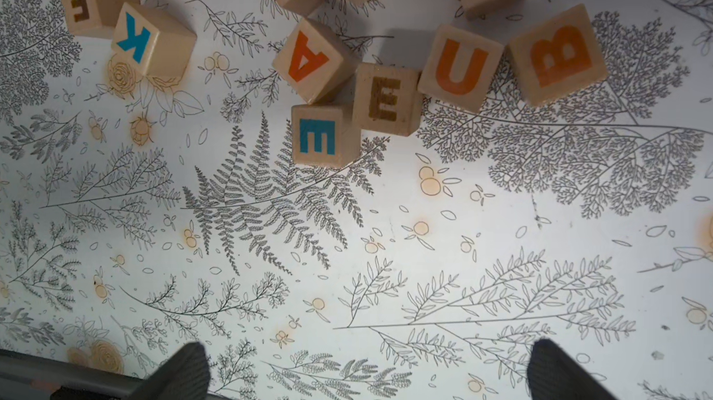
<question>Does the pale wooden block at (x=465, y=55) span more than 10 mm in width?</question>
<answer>yes</answer>
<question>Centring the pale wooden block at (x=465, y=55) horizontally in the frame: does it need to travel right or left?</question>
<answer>left</answer>
